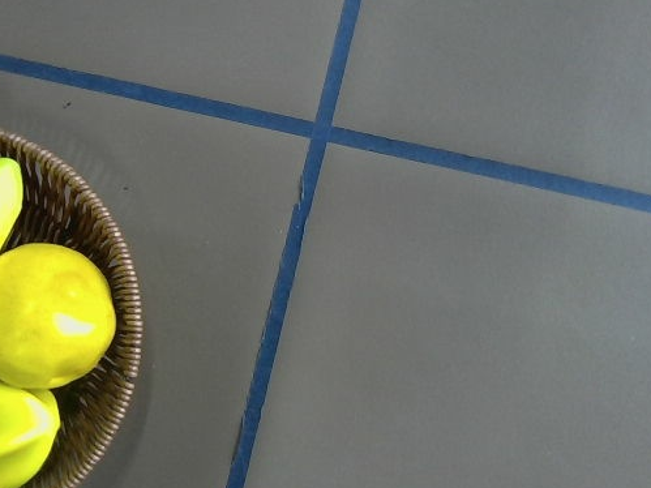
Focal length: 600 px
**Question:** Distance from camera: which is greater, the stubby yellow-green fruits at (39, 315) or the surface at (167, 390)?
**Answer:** The surface at (167, 390).

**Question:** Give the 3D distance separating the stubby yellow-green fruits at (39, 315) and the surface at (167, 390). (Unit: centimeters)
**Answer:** Best guess: 9.8 centimeters.

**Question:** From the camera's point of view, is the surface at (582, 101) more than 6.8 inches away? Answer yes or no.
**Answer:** Yes

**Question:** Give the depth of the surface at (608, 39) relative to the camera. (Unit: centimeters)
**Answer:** 36.6 centimeters.

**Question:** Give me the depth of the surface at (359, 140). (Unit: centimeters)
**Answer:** It's about 36.5 centimeters away.

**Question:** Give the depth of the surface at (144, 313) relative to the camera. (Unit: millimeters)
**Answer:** I'd say 360 millimeters.

